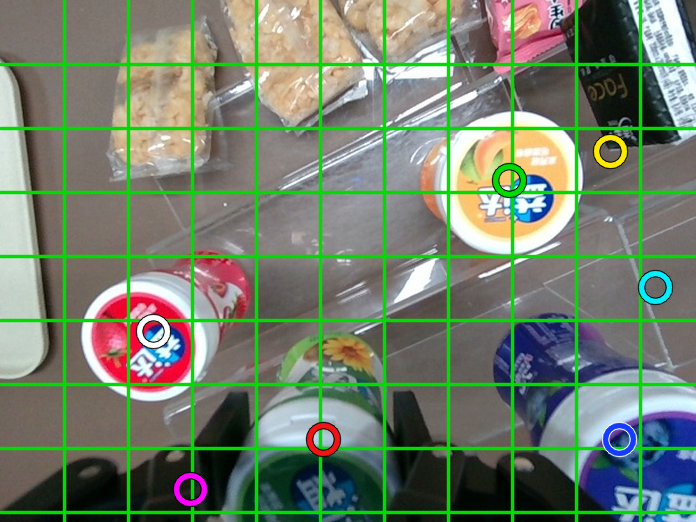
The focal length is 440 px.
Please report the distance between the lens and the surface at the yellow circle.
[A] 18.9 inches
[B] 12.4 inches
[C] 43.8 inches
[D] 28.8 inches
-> B
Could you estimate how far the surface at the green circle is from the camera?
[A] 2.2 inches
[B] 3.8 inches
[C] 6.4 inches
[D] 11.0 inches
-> C
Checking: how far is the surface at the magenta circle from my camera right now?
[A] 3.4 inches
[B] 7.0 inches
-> A
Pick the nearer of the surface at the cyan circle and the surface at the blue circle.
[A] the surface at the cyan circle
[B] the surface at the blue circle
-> B
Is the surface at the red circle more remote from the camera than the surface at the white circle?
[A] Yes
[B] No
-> B
